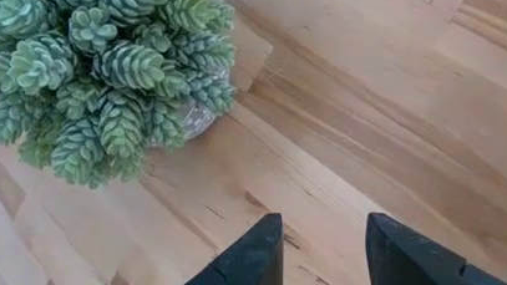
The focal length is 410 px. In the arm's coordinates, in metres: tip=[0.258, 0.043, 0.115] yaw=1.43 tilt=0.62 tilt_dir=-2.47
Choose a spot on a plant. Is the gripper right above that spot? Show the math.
Plant: pixel (69, 28)
Spot straight below the gripper: (418, 204)
Offset right in the image ≈ -0.121 m
Offset up in the image ≈ 0.079 m
Image right, in the arm's axes = (cos(yaw), sin(yaw)) = (cos(1.43), sin(1.43)) = (0.140, 0.990)
Image up, in the arm's axes = (-sin(yaw), cos(yaw)) = (-0.990, 0.140)
Move = offset right * image right + offset up * image up = -0.121 * (0.140, 0.990) + 0.079 * (-0.990, 0.140) = (-0.095, -0.109) m
Goal = tip + move = (0.258, 0.043) + (-0.095, -0.109) = (0.163, -0.066) m
Distance to move = sqrt((-0.095)^2 + (-0.109)^2) = 0.145 m
Lined up (within 0.02 m)? 0.145 >= 0.02, so no
